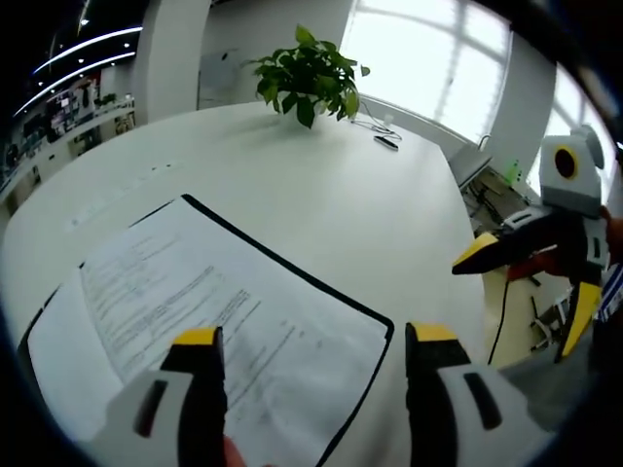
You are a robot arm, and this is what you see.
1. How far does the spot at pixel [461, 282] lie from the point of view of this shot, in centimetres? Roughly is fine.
It's roughly 23cm from the lens.
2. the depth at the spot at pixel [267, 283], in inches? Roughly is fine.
About 7in.
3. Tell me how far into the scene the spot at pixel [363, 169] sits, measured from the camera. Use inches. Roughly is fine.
It's 18in away.
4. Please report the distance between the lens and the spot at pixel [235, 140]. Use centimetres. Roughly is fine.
Looks like 46cm.
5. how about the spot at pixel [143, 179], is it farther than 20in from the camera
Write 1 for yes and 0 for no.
0
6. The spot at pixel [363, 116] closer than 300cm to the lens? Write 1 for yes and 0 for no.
1
